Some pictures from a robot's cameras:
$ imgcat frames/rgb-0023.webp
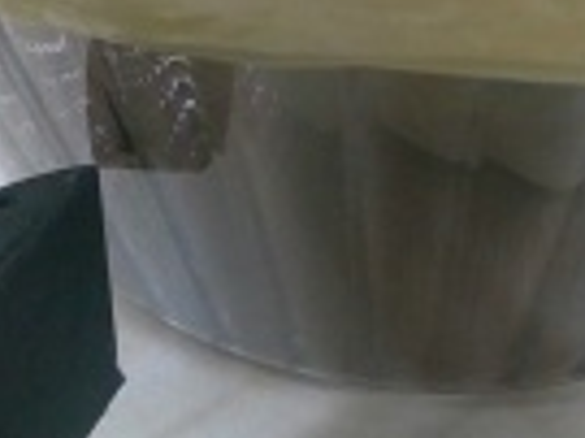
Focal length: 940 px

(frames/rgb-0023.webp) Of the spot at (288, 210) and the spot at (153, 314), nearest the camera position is the spot at (288, 210).
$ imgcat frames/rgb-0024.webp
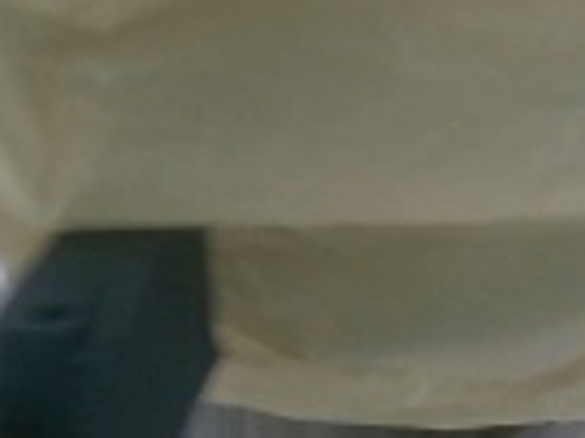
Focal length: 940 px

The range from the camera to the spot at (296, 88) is 8.2cm.
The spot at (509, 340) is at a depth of 9.4cm.
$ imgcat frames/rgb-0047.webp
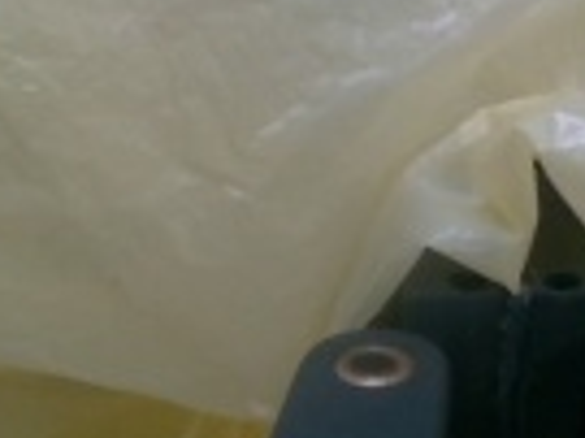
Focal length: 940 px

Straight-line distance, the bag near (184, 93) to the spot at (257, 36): 1.2cm.
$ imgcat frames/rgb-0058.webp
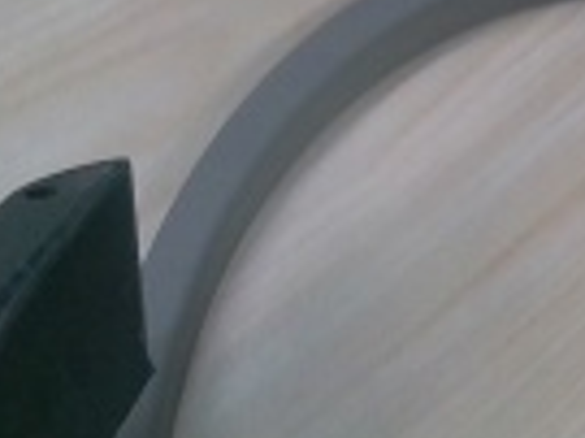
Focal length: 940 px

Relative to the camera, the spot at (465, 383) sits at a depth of 14.5cm.
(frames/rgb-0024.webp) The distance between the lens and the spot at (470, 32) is 7.6cm.
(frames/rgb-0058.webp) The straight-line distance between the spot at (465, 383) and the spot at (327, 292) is 2.6cm.
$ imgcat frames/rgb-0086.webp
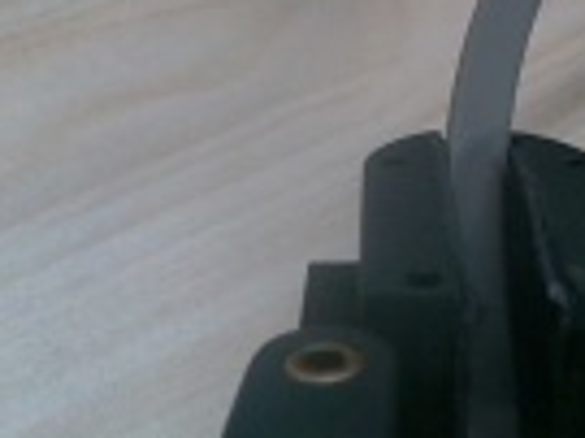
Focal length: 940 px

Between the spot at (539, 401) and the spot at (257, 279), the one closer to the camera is the spot at (539, 401).
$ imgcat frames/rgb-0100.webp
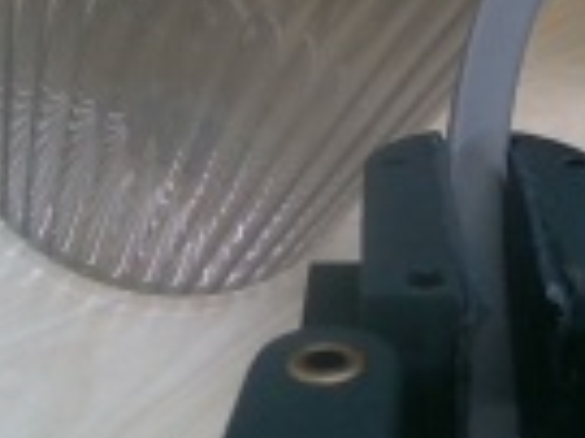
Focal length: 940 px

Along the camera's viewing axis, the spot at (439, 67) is 24.2cm out.
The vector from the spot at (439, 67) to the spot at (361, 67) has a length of 2.2cm.
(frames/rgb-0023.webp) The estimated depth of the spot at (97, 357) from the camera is 9.8cm.
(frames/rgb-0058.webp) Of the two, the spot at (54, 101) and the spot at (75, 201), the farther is the spot at (54, 101).
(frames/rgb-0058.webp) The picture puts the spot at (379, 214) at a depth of 15.4cm.
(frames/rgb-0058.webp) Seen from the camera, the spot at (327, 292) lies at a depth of 14.8cm.
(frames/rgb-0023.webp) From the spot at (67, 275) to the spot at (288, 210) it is 2.1cm.
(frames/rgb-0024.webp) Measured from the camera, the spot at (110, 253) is 8.6cm away.
